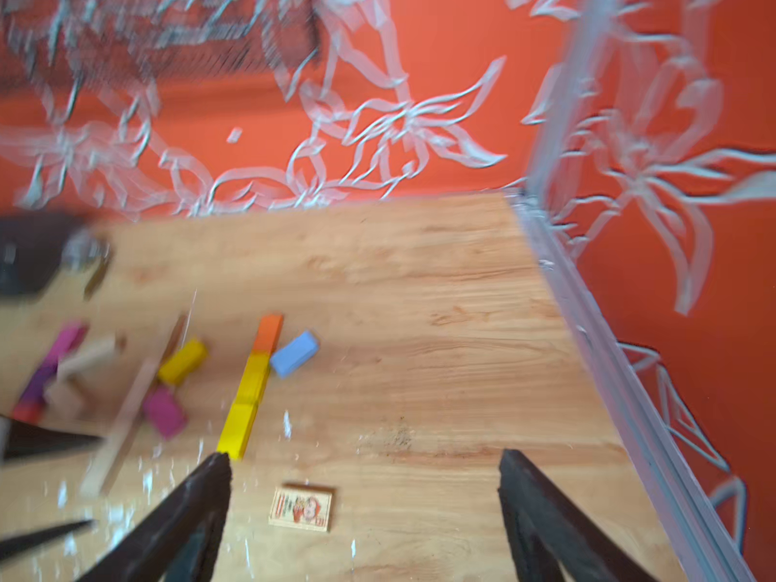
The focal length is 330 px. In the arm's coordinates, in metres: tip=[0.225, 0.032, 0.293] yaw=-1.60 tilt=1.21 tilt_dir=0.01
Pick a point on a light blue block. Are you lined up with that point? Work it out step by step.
Light blue block: pixel (286, 360)
Spot straight below the gripper: (393, 563)
Gap right in the image ≈ -0.133 m
Gap up in the image ≈ 0.196 m
Image right, in the arm's axes = (cos(yaw), sin(yaw)) = (cos(-1.60), sin(-1.60)) = (-0.029, -1.000)
Image up, in the arm's axes = (-sin(yaw), cos(yaw)) = (1.000, -0.029)
Move = gap right × image right + gap up × image up = -0.133 × (-0.029, -1.000) + 0.196 × (1.000, -0.029) = (0.200, 0.127) m
Goal = tip + move = (0.225, 0.032) + (0.200, 0.127) = (0.425, 0.159) m
Length of the move = √(0.200² + 0.127²) = 0.237 m
Lined up (within 0.02 m)? 0.237 ≥ 0.02, so no
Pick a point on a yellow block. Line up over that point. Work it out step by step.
Yellow block: pixel (189, 356)
Spot straight below the gripper: (393, 563)
Gap right in the image ≈ -0.267 m
Gap up in the image ≈ 0.203 m
Image right, in the arm's axes = (cos(yaw), sin(yaw)) = (cos(-1.60), sin(-1.60)) = (-0.029, -1.000)
Image up, in the arm's axes = (-sin(yaw), cos(yaw)) = (1.000, -0.029)
Move = gap right × image right + gap up × image up = -0.267 × (-0.029, -1.000) + 0.203 × (1.000, -0.029) = (0.211, 0.261) m
Goal = tip + move = (0.225, 0.032) + (0.211, 0.261) = (0.436, 0.293) m
Length of the move = √(0.211² + 0.261²) = 0.336 m
Lined up before moving (within 0.02 m)? 0.336 ≥ 0.02, so no
